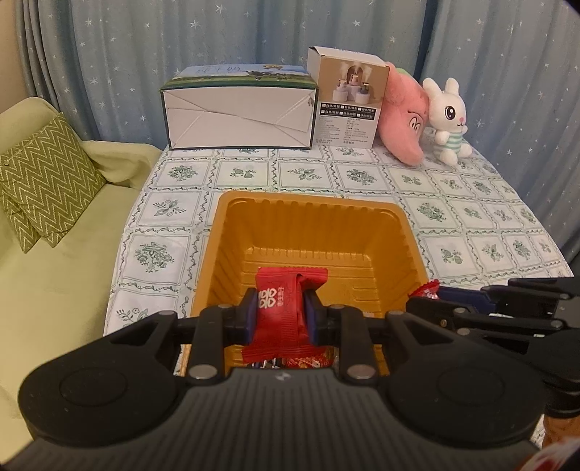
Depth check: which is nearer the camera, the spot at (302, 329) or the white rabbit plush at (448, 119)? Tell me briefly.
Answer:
The closer one is the spot at (302, 329).
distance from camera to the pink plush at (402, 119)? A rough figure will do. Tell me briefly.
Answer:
Roughly 49 centimetres.
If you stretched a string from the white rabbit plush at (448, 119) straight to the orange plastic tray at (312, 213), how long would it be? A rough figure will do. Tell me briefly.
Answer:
About 41 centimetres, straight-line.
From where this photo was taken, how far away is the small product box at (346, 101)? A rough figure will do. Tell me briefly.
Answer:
It's 46 centimetres away.
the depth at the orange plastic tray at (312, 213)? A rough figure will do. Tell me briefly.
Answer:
It's roughly 31 centimetres from the lens.
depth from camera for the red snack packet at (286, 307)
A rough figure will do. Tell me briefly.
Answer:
About 12 centimetres.
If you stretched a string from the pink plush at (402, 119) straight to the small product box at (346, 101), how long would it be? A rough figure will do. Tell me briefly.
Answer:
The distance is about 13 centimetres.
